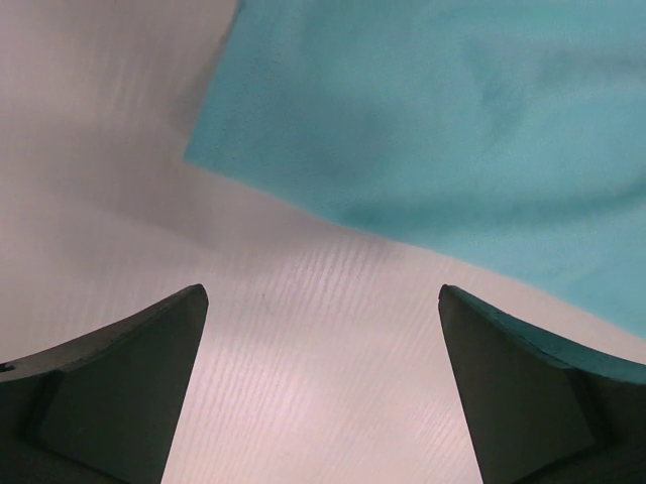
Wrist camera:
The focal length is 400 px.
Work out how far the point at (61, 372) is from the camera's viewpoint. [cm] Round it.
7 centimetres
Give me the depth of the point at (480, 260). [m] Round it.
0.18 metres
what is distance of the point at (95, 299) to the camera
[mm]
162 millimetres
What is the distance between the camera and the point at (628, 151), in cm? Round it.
17 centimetres
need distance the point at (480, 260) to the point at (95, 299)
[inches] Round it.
7 inches
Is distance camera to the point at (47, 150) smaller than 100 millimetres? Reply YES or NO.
NO
